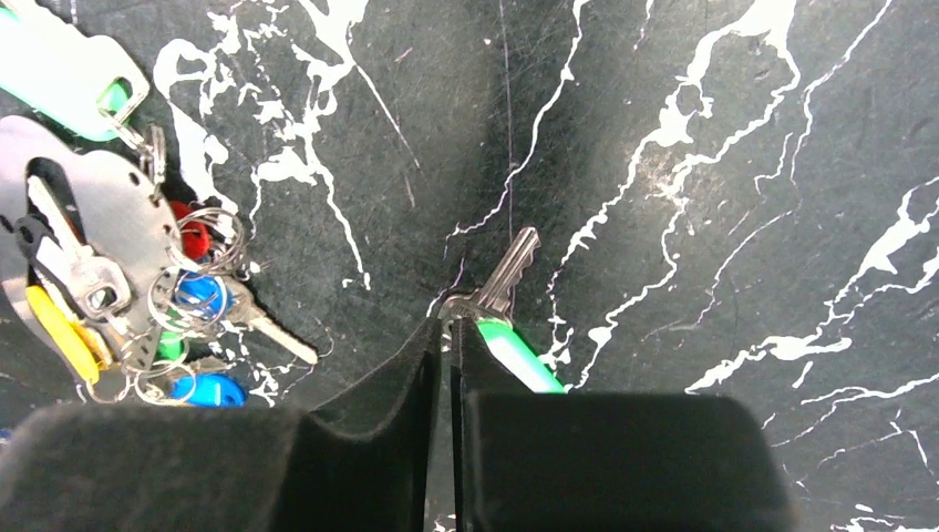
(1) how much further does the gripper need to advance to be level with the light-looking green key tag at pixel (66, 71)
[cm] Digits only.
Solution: 5.2
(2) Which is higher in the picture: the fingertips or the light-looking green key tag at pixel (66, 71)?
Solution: the light-looking green key tag at pixel (66, 71)
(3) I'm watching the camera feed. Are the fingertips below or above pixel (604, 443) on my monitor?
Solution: above
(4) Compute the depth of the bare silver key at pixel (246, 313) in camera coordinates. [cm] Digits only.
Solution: 18.2
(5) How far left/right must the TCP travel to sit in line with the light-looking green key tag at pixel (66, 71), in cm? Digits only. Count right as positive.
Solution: -10.9
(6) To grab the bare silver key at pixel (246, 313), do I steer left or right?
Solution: left
